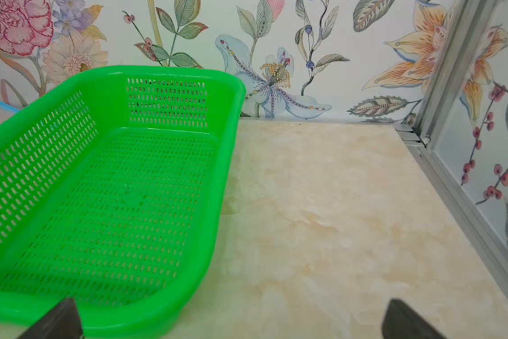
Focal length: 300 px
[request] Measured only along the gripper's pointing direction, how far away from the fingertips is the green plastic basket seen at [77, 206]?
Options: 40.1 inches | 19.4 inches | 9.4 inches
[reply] 9.4 inches
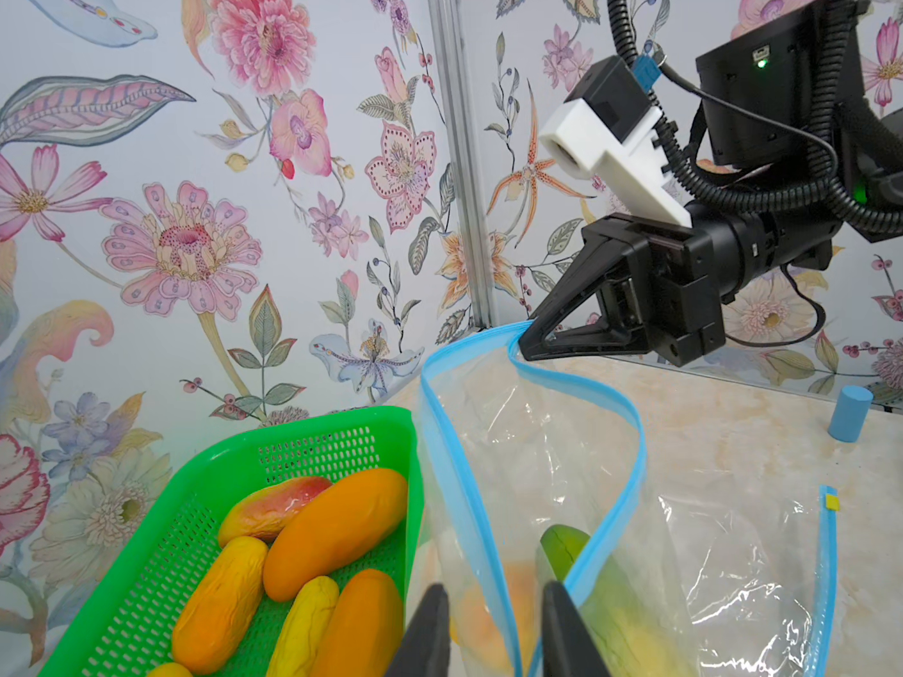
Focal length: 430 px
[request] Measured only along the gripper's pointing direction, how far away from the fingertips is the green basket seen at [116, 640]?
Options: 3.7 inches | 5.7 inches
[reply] 5.7 inches
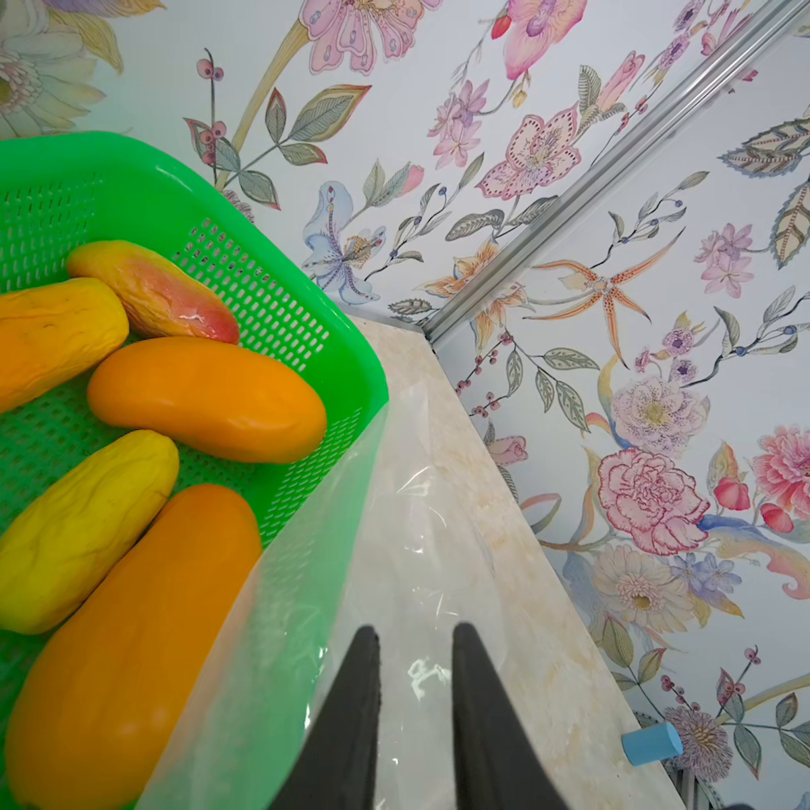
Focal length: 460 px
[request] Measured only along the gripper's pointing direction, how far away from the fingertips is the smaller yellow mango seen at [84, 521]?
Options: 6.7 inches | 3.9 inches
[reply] 3.9 inches
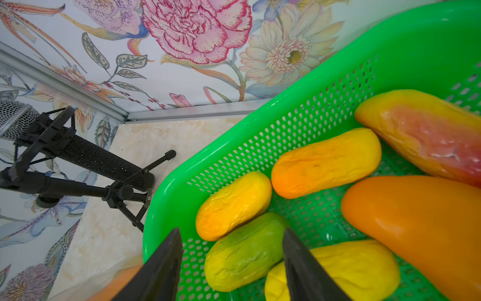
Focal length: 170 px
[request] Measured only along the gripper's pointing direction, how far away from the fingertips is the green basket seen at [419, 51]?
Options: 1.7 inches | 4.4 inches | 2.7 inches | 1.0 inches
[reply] 4.4 inches
